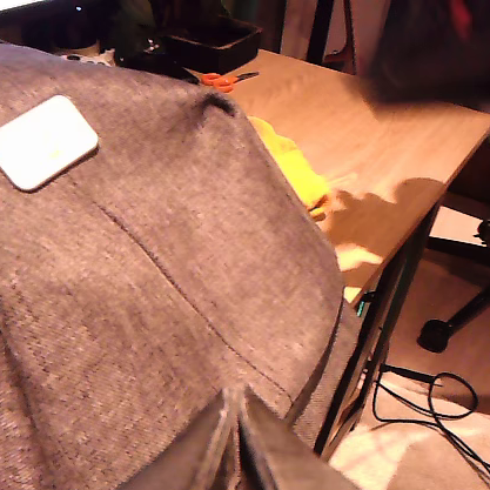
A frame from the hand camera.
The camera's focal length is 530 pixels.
In this picture, how far from the camera is the tag (millimeters)? A rough figure will do. Answer in JSON. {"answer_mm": 226}
Give me the width of the tag, please. [millimeters] A rough figure will do. Answer in JSON. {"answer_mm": 30}
